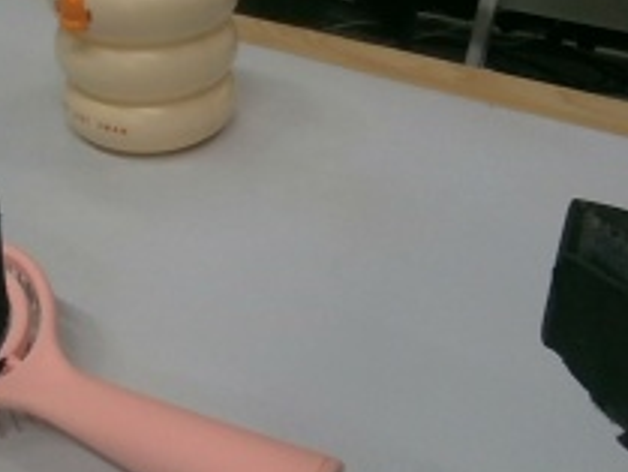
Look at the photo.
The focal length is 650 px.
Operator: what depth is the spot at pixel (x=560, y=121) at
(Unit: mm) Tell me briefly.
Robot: That's 466 mm.
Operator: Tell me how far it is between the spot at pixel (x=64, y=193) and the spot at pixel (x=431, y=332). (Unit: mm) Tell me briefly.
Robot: Close to 190 mm.
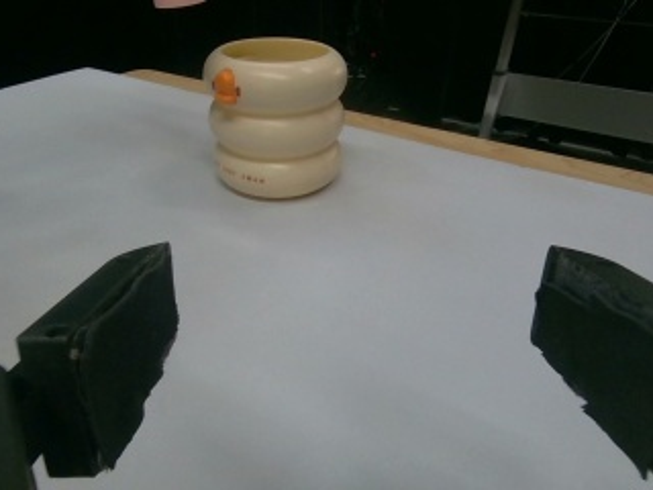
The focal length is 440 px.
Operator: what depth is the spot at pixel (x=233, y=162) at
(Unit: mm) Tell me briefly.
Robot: That's 324 mm.
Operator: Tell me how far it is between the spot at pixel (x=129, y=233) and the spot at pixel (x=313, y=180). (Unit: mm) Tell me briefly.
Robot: Close to 135 mm.
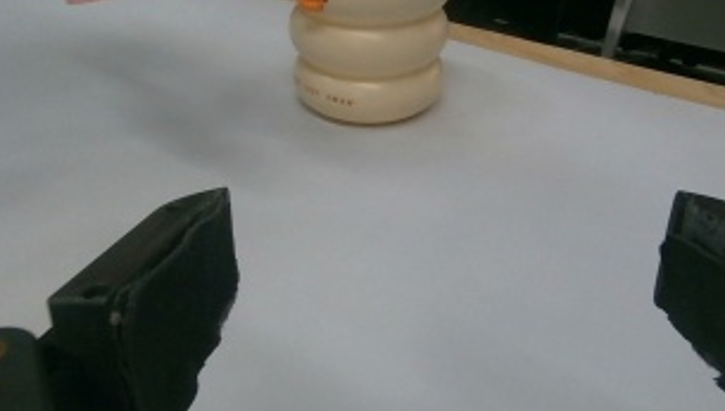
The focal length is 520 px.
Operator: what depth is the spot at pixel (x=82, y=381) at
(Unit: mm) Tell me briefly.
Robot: That's 67 mm.
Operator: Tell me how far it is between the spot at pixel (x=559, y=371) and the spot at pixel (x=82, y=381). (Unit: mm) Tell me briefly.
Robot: Close to 173 mm.
